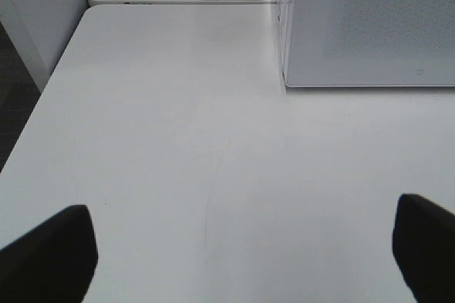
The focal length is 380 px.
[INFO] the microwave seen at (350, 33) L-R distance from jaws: right by 0.131m
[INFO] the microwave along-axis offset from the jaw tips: 0.375m
